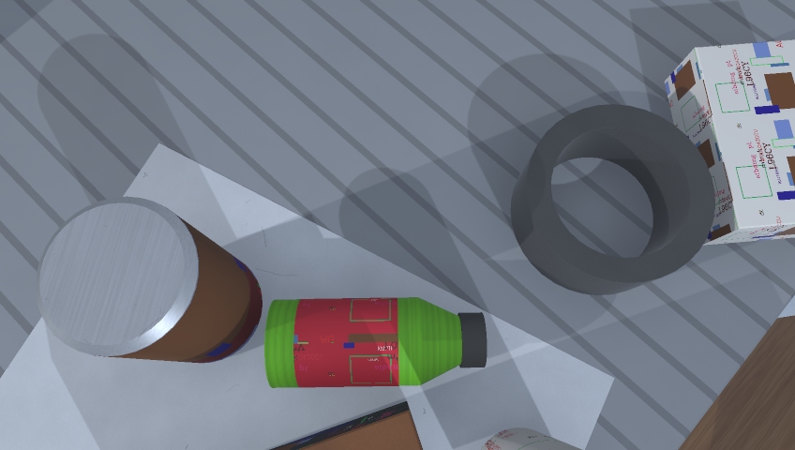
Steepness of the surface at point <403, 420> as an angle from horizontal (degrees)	1°
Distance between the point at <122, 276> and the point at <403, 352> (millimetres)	138 mm
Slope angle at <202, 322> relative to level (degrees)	90°
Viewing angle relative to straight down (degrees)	15°
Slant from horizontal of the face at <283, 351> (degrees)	13°
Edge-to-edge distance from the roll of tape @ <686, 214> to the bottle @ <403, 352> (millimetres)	48 mm
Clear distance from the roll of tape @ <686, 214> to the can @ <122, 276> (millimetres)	159 mm
